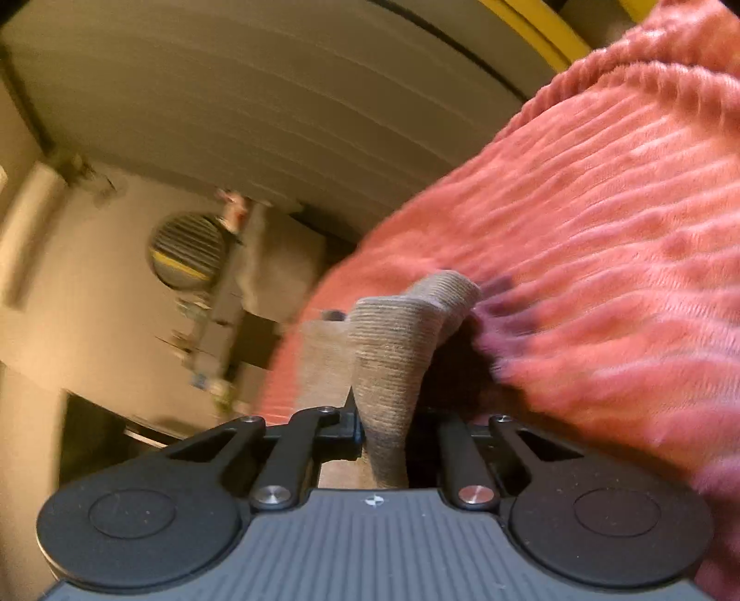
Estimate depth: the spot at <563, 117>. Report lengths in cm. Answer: 16.0 centimeters.
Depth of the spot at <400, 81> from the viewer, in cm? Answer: 79.4 centimeters.
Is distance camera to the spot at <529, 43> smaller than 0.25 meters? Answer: No.
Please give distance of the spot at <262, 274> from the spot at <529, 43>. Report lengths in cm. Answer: 121.3 centimeters.
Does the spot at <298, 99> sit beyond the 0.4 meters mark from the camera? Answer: Yes.
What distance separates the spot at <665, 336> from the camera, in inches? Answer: 3.0 inches.
